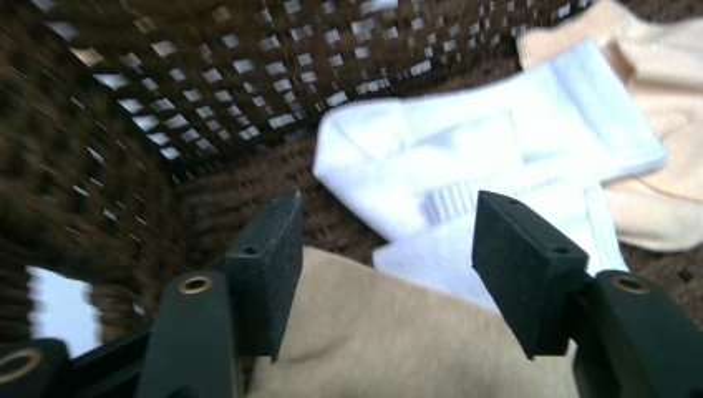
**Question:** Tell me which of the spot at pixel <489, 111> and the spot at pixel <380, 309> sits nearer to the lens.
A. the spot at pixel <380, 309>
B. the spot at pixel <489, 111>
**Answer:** A

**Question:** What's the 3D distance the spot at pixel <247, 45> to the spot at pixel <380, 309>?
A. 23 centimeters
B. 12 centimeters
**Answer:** B

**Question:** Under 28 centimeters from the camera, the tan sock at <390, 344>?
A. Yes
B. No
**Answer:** A

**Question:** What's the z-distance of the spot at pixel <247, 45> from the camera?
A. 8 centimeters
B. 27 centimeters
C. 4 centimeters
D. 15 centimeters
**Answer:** D

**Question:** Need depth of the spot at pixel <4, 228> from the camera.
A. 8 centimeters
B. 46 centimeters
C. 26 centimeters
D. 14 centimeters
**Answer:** A

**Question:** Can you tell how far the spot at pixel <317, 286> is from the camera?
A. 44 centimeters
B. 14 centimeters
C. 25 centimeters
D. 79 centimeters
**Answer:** B

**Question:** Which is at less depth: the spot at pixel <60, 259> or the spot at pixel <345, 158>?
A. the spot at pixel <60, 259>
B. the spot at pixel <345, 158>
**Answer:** A

